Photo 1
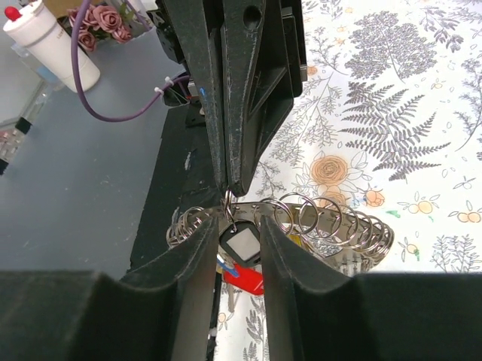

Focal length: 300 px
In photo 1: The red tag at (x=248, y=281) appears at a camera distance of 26.4 cm.
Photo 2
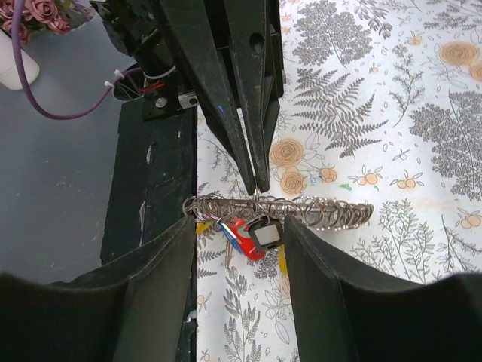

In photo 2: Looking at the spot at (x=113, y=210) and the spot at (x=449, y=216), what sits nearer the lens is the spot at (x=449, y=216).
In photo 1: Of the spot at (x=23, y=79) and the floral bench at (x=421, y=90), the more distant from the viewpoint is the spot at (x=23, y=79).
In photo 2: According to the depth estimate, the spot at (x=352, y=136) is 33.7 cm from the camera.
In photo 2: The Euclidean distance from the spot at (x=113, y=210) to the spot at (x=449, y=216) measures 37.6 cm.
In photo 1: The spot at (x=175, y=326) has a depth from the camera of 5.7 cm.
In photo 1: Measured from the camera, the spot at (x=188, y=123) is 45.0 cm away.
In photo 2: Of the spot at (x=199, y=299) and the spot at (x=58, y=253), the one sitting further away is the spot at (x=58, y=253).
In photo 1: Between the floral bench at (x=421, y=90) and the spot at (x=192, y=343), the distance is 37.3 cm.
